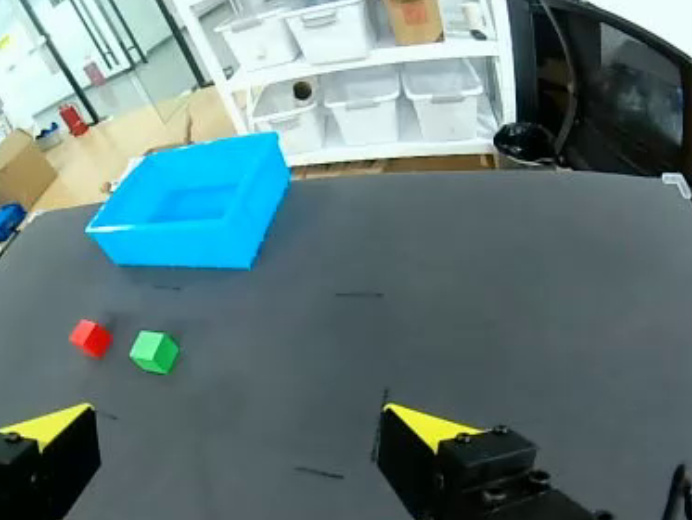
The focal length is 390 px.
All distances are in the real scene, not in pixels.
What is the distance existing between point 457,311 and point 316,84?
1338 millimetres

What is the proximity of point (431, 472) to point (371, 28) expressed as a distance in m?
1.475

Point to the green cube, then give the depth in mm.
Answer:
(154, 351), 318 mm

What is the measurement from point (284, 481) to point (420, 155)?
1469 millimetres

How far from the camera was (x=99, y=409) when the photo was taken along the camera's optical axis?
311 mm

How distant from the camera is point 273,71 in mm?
1365

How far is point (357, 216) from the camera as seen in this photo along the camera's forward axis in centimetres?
42.7

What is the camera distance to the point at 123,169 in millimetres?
2391

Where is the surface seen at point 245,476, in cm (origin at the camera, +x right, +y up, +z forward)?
(-6.8, -16.2, 25.4)

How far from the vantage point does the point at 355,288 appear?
0.359 m

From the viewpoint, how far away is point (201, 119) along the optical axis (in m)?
2.632

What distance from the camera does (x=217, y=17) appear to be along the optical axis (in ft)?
9.902

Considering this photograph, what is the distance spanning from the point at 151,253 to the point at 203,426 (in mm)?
229

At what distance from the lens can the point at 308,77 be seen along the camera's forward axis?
1.402 meters

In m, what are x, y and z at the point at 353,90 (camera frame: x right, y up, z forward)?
(0.057, 0.697, 1.522)

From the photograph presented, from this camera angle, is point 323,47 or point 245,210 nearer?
point 245,210

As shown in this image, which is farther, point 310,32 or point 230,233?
point 310,32
